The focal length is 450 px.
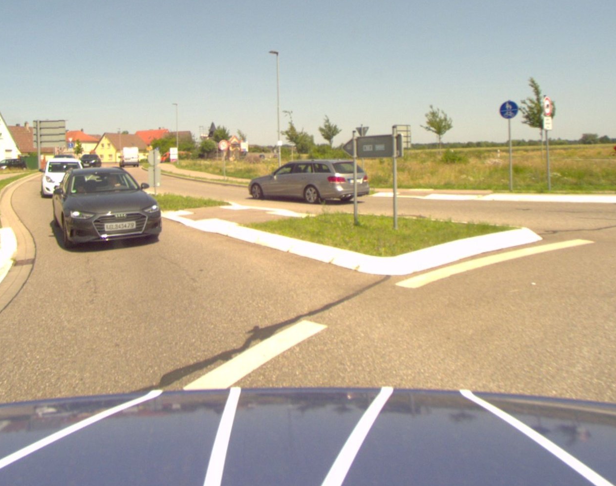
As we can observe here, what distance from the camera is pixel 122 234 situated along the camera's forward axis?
7633mm

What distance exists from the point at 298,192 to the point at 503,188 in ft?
29.1

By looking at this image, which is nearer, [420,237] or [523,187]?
[420,237]

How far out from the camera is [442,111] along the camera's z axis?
5150 centimetres

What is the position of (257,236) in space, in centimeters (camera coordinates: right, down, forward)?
(-104, -14, 878)

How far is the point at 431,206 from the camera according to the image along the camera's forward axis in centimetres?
1484

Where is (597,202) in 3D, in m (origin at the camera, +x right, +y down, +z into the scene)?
(7.87, -1.27, 14.01)

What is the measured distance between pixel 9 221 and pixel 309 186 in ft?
30.0

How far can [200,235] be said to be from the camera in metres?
9.76

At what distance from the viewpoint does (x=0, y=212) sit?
1258 cm

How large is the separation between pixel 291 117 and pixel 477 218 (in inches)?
1458

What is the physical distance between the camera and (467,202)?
1577 centimetres

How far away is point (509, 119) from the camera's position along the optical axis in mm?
15429

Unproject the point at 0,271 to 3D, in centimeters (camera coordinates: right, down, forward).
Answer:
(-508, 51, 686)

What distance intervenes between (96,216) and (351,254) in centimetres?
439

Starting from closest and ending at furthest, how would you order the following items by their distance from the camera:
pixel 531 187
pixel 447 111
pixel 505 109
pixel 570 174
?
pixel 505 109 < pixel 531 187 < pixel 570 174 < pixel 447 111

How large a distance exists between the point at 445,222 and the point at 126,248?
7.26 metres

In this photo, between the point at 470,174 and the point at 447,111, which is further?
the point at 447,111

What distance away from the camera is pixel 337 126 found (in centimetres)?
6498

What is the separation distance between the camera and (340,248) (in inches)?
294

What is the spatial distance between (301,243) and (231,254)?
1.21 metres

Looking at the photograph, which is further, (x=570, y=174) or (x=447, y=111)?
(x=447, y=111)

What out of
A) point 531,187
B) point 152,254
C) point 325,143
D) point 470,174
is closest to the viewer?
point 152,254
